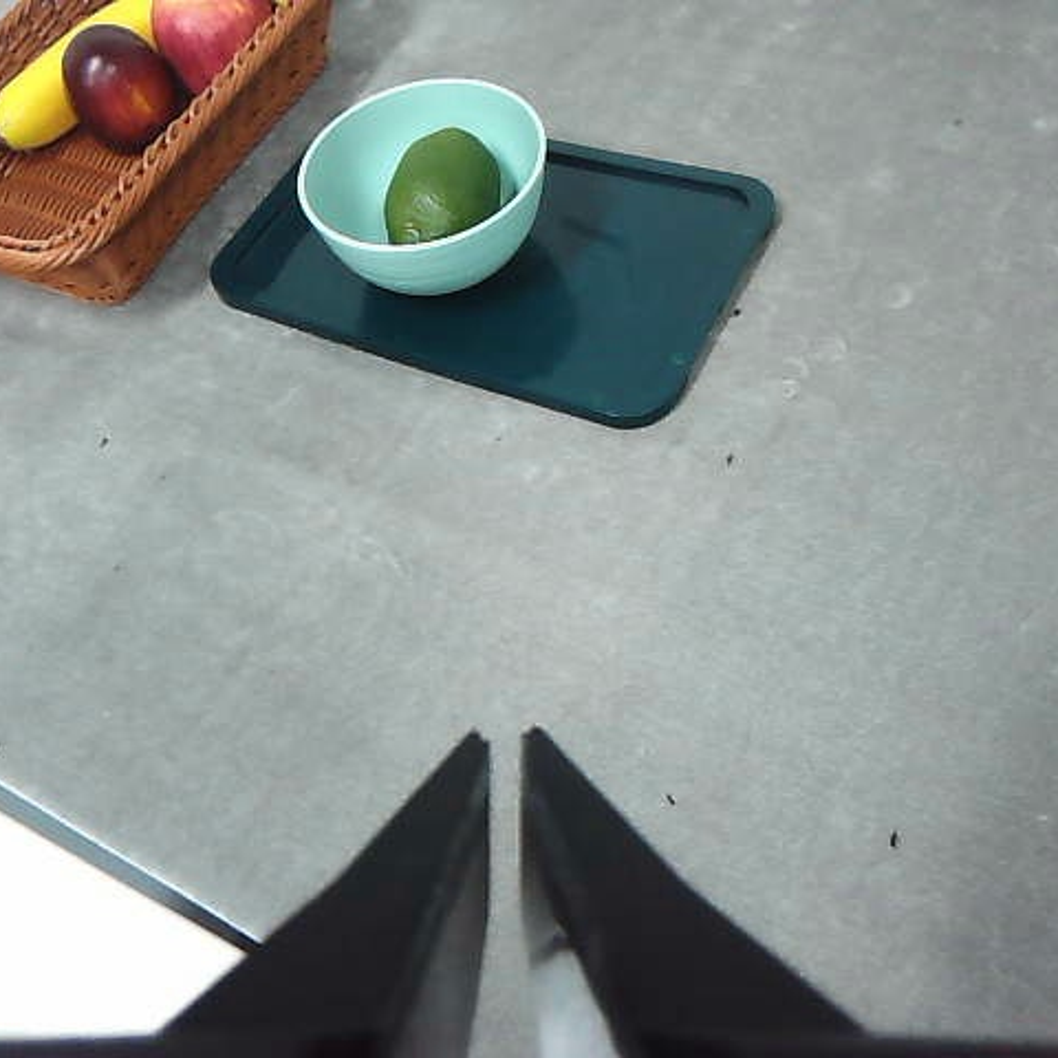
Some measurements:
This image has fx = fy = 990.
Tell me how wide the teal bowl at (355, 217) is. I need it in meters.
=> Around 0.113 m across.
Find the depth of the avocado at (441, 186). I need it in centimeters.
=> Approximately 45.4 cm.
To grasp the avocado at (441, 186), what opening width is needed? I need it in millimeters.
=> About 52 mm, judging by the image.
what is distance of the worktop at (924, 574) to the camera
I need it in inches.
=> It's roughly 15.1 in from the lens.
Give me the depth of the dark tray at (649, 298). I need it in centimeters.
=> That's 47.7 cm.
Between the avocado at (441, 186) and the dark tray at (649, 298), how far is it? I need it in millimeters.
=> Just about 111 mm.
